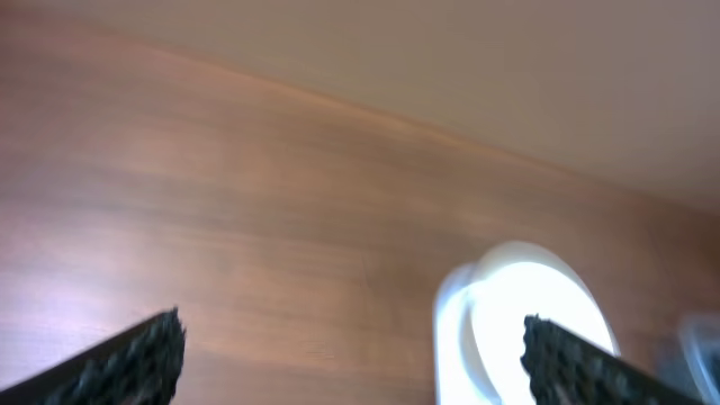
**The spot at (531, 361) — depth (cm)? No need to be exact. Just the number.**
9

**Measure the spot at (531, 361) to the spot at (689, 350), straight line. In cm, please. No need to be exact. Just the number.**
53

**How far away does the spot at (689, 350) sit from the point where this was shot (cm)? No need to be exact. Just the number.**
45

**Along the viewing direction, how far away is the spot at (379, 227) (cm)? No need to be exact. Just the number.**
47

**distance camera the spot at (560, 286)
In cm, please. No need to be exact. Just the number.**
41

**How far is the spot at (599, 262) from where the picture was taken (cm)? No need to be exact. Just the number.**
57

**Can you tell how far the spot at (53, 318) is from the camera (cm)? No need to be exact. Just the number.**
32

